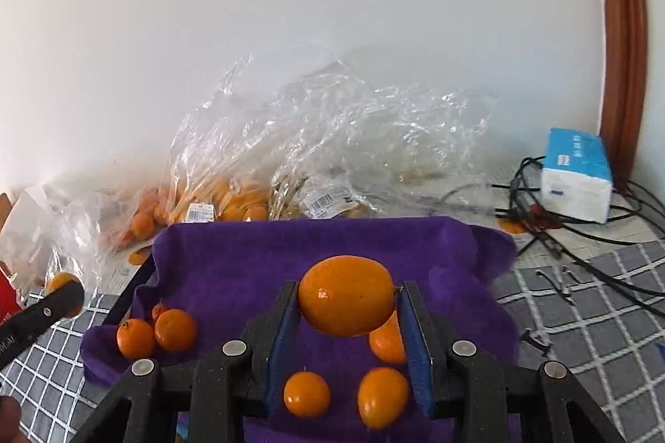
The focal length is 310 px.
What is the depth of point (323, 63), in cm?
37.0
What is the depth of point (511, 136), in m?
0.414
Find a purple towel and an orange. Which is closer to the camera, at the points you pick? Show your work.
Purple towel: pixel (221, 273), depth ≈ 31.2 cm
Orange: pixel (344, 293), depth ≈ 10.4 cm
Comparison: 10.4 < 31.2
Answer: orange
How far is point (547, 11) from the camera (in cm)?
30.6
